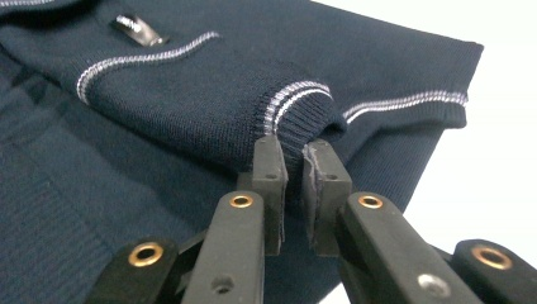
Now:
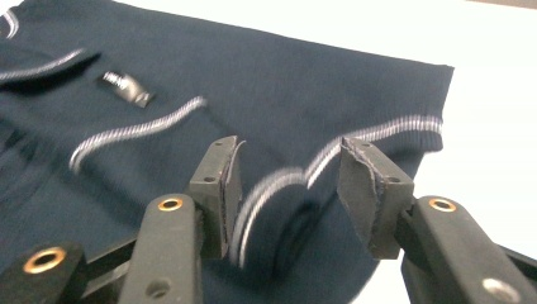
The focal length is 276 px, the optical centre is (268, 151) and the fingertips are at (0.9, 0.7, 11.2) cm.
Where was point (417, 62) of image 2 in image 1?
[445, 37]
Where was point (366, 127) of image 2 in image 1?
[389, 98]
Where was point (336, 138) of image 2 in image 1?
[358, 105]
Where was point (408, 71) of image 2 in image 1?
[435, 46]
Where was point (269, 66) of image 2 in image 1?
[291, 28]
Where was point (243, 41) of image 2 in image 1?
[267, 1]
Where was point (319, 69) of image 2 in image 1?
[343, 35]
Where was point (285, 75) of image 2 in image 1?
[308, 38]
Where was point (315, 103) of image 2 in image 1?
[338, 69]
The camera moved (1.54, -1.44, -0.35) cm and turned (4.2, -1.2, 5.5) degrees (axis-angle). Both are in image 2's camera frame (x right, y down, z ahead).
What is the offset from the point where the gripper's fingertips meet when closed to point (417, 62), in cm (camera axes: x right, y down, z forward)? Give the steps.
In image 1: (445, 37)
Lens distortion: small
Corrected for the turn = (445, 37) rotated by (-4.2, 1.2, -5.5) degrees = (437, 42)
Disparity in x = 437 - 417 = 20 px
Pixels from centre = 437 - 268 = 169 px
Depth = (focal length * move right - pixels from centre * move ahead) / disparity = (276 * 1.54 - 169 * (-0.35)) / 20 = (425.04 - (-59.15)) / 20 = 484.19 / 20 = 24.2 cm
Right of the camera: about 13.2 cm
Down from the camera: about -7.9 cm
Offset = (right, down, depth) - fingertips = (13.2, -7.9, 24.2) - (0.9, 0.7, 11.2) = (12.3, -8.6, 13.0) cm
Is that point where the fingertips would close? no
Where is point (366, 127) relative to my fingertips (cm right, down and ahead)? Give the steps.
In image 1: (389, 98)
Lens distortion: small
Corrected for the turn = (389, 98) rotated by (-4.2, 1.2, -5.5) degrees = (390, 107)
Disparity in x = 390 - 366 = 24 px
Pixels from centre = 390 - 268 = 122 px
Depth = (focal length * move right - pixels from centre * move ahead) / disparity = (276 * 1.54 - 122 * (-0.35)) / 24 = (425.04 - (-42.7)) / 24 = 467.74 / 24 = 19.5 cm
Right of the camera = (x - centre x) * depth / focal length = (366 - 268) * 19.5 / 276 = 6.9 cm
Down from the camera = (y - centre y) * depth / focal length = (127 - 151) * 19.5 / 276 = -1.7 cm
Offset = (right, down, depth) - fingertips = (6.9, -1.7, 19.5) - (0.9, 0.7, 11.2) = (6.0, -2.4, 8.3) cm
Is that point where the fingertips would close? no
